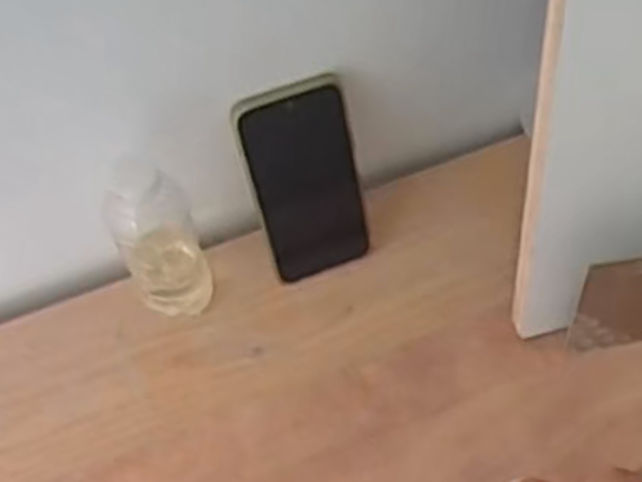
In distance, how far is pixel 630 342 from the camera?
2.279 feet

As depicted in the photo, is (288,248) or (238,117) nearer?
(238,117)

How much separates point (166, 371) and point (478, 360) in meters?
0.234

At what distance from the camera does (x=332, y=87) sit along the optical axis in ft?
2.123

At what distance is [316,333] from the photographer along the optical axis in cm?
72.1

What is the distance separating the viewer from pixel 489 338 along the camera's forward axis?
70.3 centimetres

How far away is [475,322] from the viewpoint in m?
0.711

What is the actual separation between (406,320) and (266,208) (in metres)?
0.141

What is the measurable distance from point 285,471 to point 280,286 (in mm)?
145

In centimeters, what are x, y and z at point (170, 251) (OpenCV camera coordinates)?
(-11.4, 0.8, 72.3)

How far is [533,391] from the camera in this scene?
0.683 m

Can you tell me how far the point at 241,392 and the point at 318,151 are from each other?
188 millimetres

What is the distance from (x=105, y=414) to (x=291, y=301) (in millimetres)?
161

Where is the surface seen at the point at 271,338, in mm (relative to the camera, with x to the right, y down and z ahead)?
(-38, 75, 721)

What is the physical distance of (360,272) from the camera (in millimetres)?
739

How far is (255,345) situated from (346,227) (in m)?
0.114

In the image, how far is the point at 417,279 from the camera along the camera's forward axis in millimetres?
732

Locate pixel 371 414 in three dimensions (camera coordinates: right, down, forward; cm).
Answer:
(3.7, 12.8, 69.1)

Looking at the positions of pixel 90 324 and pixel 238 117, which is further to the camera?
pixel 90 324

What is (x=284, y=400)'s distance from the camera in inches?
27.41
